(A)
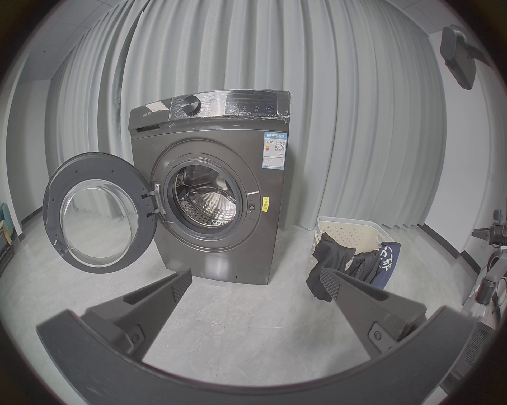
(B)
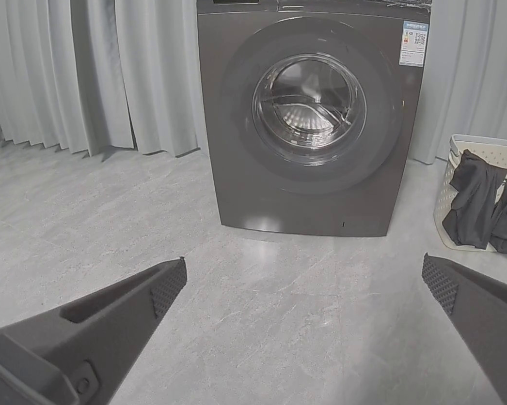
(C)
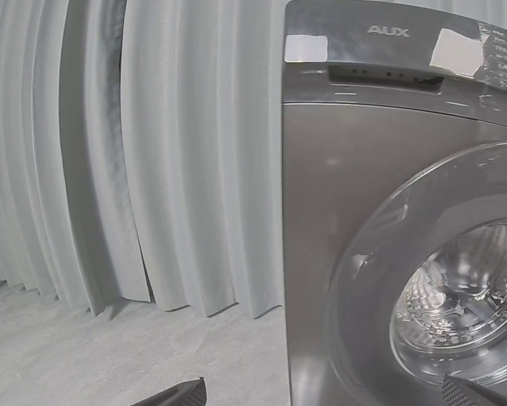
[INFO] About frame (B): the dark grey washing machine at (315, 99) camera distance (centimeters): 58.6
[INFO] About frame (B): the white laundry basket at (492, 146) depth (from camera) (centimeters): 65.8
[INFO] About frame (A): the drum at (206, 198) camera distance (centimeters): 78.7
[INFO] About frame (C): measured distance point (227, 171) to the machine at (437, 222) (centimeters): 74.2
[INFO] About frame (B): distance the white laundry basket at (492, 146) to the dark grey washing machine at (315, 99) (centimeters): 72.6
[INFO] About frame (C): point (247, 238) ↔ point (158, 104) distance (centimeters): 58.0
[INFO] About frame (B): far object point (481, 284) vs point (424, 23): point (424, 23)
